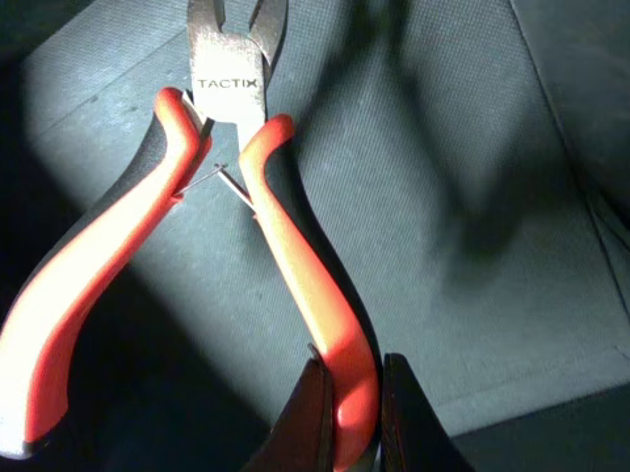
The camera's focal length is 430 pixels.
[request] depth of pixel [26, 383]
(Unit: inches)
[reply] 3.5 inches
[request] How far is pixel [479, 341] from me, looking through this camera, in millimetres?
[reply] 149 millimetres
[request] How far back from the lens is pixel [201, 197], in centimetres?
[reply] 13.9 centimetres
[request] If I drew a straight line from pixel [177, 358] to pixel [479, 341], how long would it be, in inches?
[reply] 4.5 inches
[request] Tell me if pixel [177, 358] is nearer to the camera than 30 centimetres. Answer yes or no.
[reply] Yes
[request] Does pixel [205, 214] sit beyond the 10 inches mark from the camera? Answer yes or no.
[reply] No
